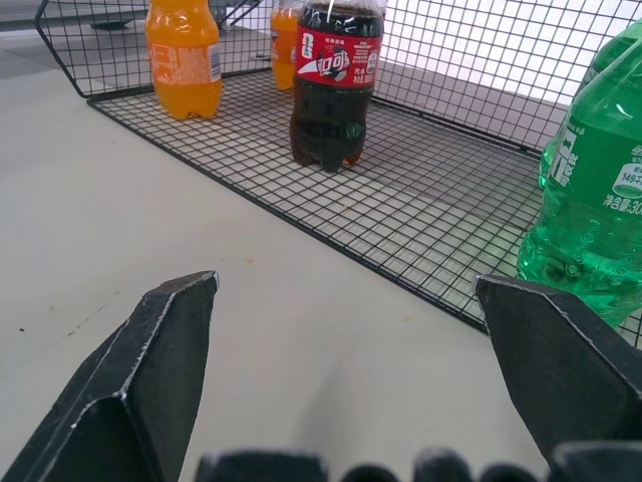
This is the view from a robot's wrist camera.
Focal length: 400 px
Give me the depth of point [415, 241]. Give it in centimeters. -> 25.6 centimeters
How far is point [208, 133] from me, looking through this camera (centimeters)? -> 36.1 centimeters
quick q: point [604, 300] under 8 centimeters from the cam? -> No
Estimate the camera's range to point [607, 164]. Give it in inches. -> 6.2 inches
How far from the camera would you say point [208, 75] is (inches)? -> 14.2 inches
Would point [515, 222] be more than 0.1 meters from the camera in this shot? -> Yes
